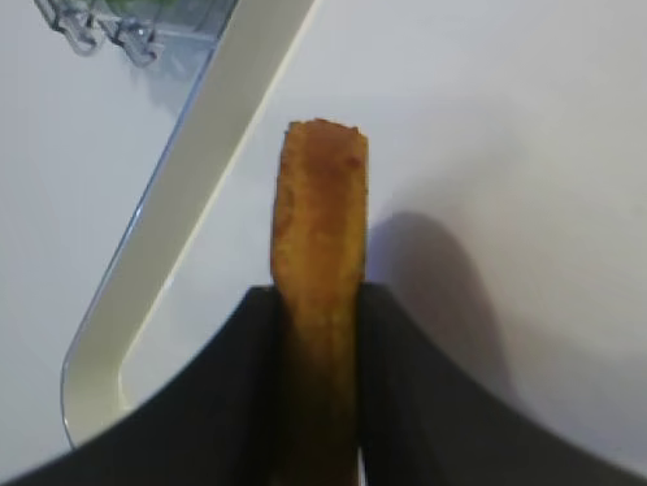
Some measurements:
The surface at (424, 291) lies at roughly 0.196 meters from the camera.
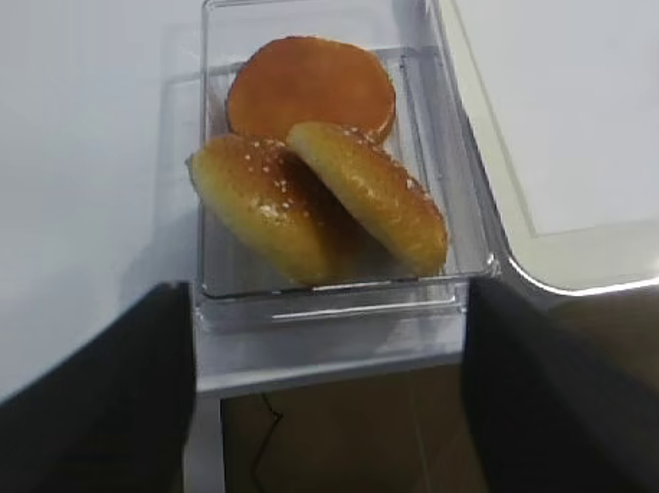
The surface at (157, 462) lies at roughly 0.103 meters from the camera.
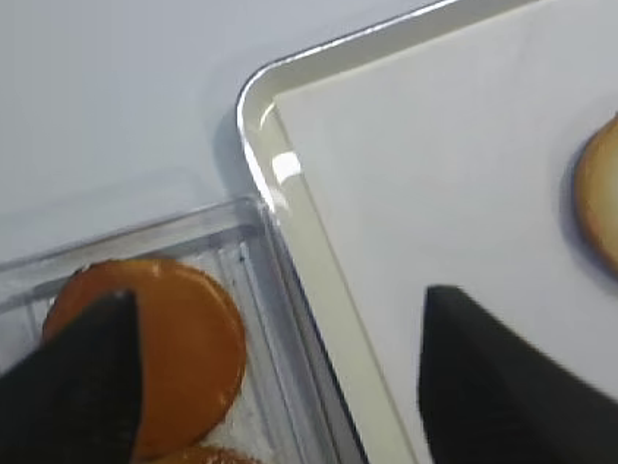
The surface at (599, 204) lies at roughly 0.345 meters from the camera.
